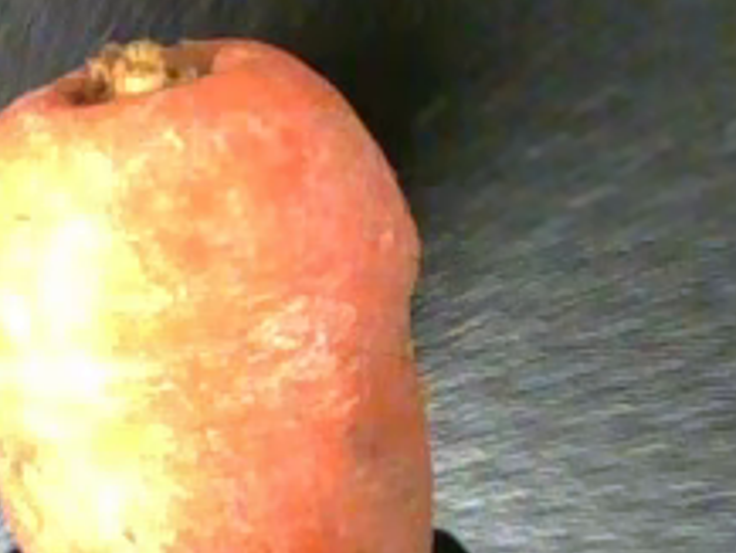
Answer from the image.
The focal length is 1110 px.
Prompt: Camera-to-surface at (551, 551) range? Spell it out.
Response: twelve centimetres

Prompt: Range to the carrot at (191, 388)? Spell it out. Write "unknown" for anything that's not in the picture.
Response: seven centimetres

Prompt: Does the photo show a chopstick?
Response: no

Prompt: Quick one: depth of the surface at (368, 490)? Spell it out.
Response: eight centimetres

